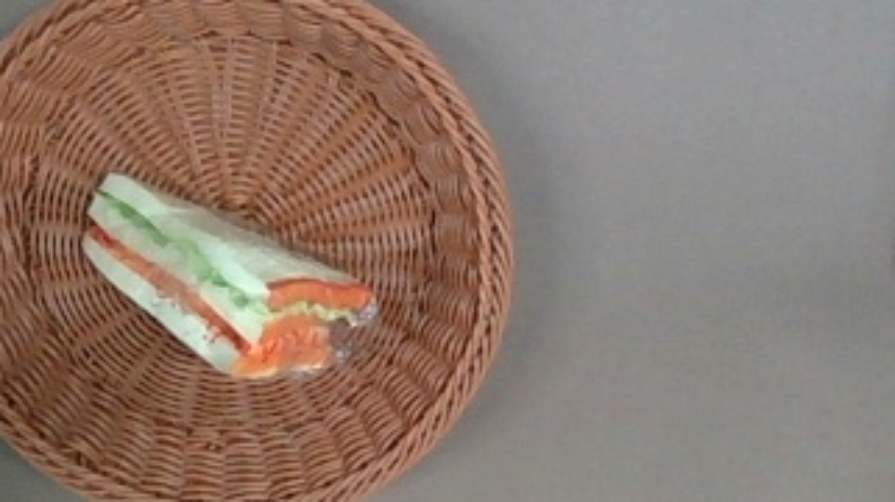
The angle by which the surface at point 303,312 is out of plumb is 26°.
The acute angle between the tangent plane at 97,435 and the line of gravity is 33°.
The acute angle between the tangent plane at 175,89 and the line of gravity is 87°.
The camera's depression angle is 75°.
